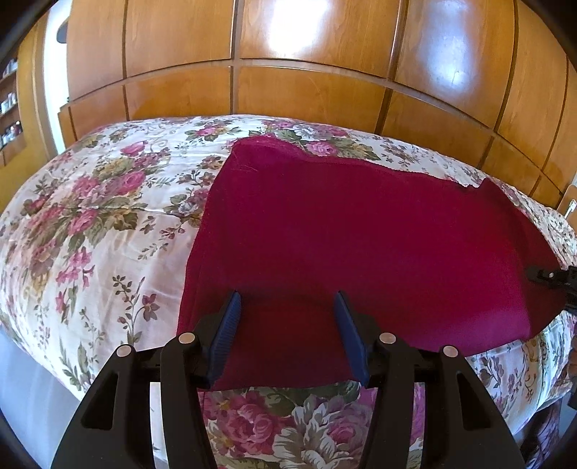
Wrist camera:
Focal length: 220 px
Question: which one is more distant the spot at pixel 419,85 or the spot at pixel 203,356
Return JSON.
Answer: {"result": "spot at pixel 419,85"}

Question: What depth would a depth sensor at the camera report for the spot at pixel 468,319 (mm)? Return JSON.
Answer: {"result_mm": 120}

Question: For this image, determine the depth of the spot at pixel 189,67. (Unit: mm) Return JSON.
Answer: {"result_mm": 407}

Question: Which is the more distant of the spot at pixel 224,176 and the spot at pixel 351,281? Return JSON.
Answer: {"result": "spot at pixel 224,176"}

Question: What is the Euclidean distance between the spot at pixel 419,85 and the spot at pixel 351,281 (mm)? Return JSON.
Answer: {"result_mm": 568}

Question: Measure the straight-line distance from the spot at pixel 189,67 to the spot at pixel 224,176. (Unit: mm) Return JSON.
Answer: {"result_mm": 506}

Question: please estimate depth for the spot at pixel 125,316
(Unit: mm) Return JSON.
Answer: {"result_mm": 123}

